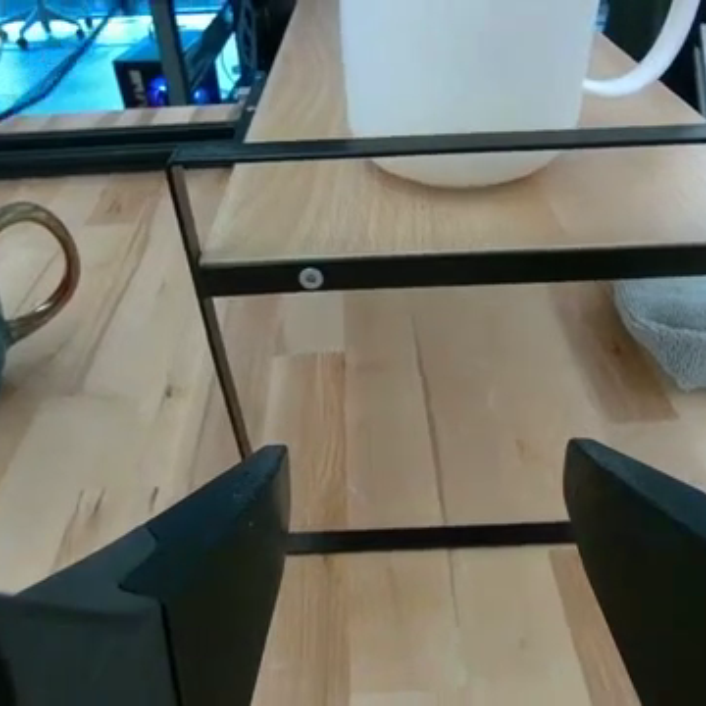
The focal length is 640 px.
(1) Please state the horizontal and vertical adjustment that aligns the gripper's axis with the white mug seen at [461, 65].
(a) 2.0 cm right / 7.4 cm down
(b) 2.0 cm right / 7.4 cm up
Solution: b
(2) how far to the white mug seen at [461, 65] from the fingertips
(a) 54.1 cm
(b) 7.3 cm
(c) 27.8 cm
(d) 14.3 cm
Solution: d
